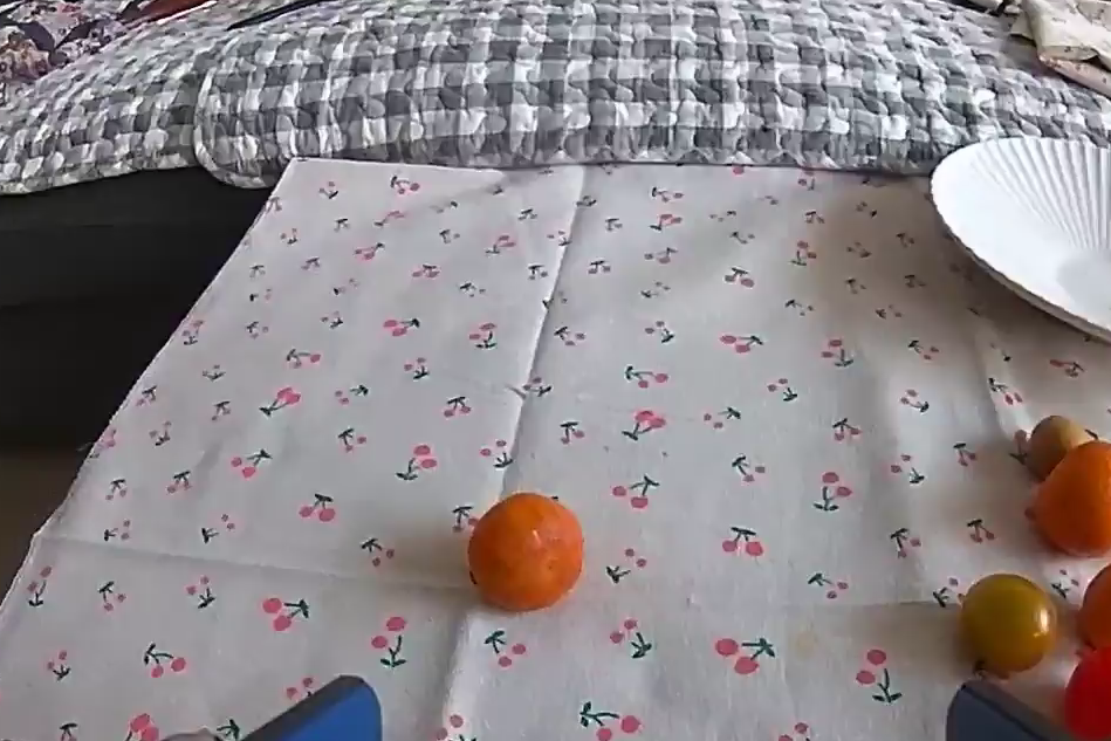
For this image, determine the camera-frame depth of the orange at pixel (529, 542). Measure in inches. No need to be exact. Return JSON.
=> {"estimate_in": 10}
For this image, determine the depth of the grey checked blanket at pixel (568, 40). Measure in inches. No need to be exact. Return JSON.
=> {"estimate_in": 19}
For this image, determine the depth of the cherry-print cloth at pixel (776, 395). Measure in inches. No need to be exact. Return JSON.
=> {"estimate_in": 14}
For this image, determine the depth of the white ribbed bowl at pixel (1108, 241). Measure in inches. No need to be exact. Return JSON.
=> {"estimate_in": 17}
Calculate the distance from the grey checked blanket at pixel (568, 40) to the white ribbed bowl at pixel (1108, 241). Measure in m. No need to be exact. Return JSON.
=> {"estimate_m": 0.34}
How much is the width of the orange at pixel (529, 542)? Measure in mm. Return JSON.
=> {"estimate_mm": 36}
